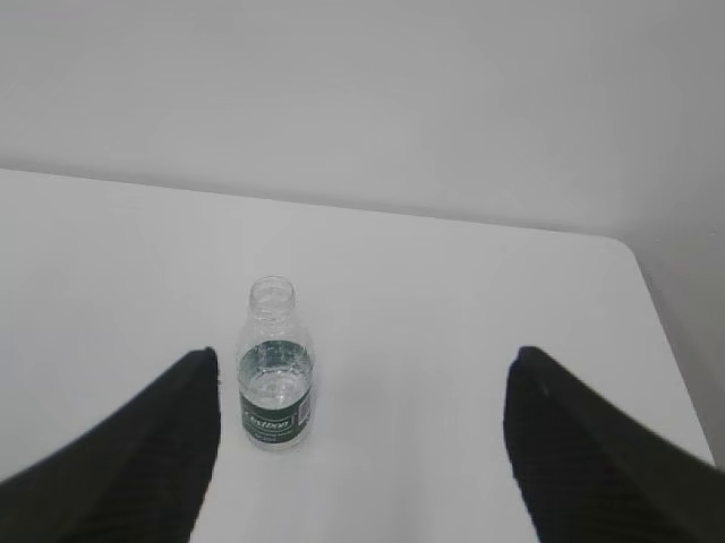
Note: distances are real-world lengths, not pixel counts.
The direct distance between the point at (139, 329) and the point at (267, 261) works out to 147mm.
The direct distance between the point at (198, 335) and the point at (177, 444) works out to 463mm.
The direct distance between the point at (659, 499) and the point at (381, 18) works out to 533mm.
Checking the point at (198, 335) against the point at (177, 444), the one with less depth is the point at (177, 444).
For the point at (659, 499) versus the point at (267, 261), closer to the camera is the point at (659, 499).
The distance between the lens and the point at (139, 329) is 535mm.
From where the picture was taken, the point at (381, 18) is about 536mm away.
